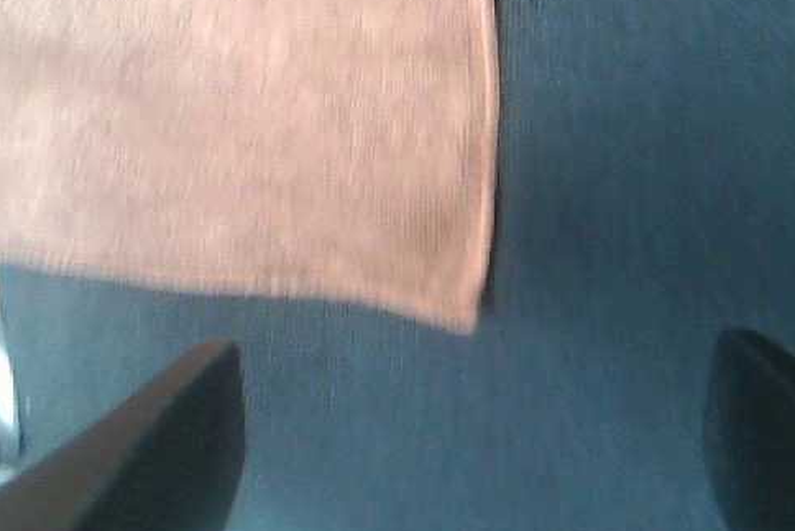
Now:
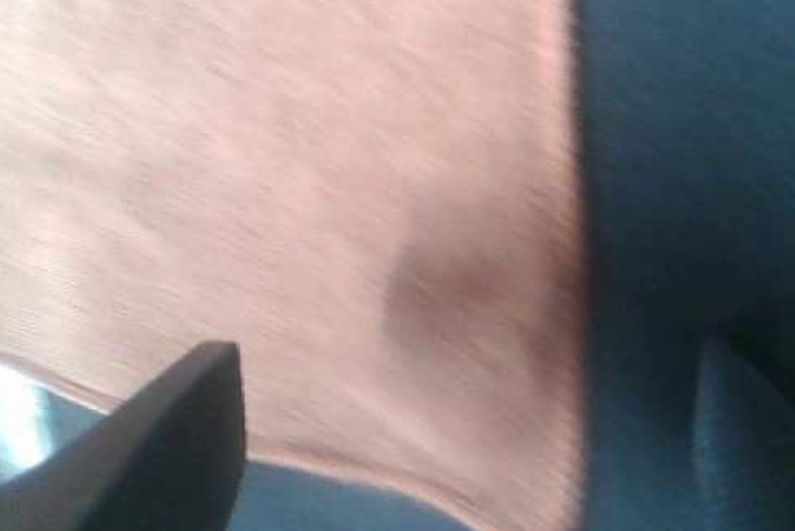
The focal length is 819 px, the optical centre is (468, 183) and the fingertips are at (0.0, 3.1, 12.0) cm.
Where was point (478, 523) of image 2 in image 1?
[410, 304]
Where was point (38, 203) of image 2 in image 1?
[31, 87]
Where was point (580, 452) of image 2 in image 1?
[490, 231]
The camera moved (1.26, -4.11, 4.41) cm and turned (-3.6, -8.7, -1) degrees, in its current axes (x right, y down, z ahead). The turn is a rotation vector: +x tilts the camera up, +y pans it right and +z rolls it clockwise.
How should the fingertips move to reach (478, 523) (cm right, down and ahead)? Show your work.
Match in image 1: (410, 304)
Lens distortion: small
Corrected for the turn = (410, 304) rotated by (3.6, 8.7, 1) degrees = (533, 252)
Shift in y = 252 - 523 = -271 px
Pixels from centre = 252 - 183 = 69 px
Depth = (focal length · move down - pixels from centre · move ahead) / shift = (819 · (-4.11) - 69 · 4.41) / (-271) = (-3366.09 - 304.29) / (-271) = -3670.38 / (-271) = 13.5 cm
Right of the camera = (x - centre x) · depth / focal length = (478 - 468) · 13.5 / 819 = 0.2 cm
Down from the camera = (y - centre y) · depth / focal length = (523 - 183) · 13.5 / 819 = 5.6 cm
From the fingertips = (right, down, depth) - fingertips = (0.2, 5.6, 13.5) - (0.0, 3.1, 12.0) = (0.2, 2.5, 1.5) cm
Is that point where the fingertips would close? no
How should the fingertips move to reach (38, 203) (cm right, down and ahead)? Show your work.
Match in image 1: (31, 87)
Lens distortion: small
Corrected for the turn = (31, 87) rotated by (3.6, 8.7, 1) degrees = (179, 36)
Shift in y = 36 - 203 = -167 px
Pixels from centre = 36 - 183 = -147 px
Depth = (focal length · move down - pixels from centre · move ahead) / shift = (819 · (-4.11) - (-147) · 4.41) / (-167) = (-3366.09 - (-648.27)) / (-167) = -2717.82 / (-167) = 16.3 cm
Right of the camera = (x - centre x) · depth / focal length = (38 - 468) · 16.3 / 819 = -8.6 cm
Down from the camera = (y - centre y) · depth / focal length = (203 - 183) · 16.3 / 819 = 0.4 cm
From the fingertips = (right, down, depth) - fingertips = (-8.6, 0.4, 16.3) - (0.0, 3.1, 12.0) = (-8.6, -2.7, 4.3) cm
Is that point where the fingertips would close? no
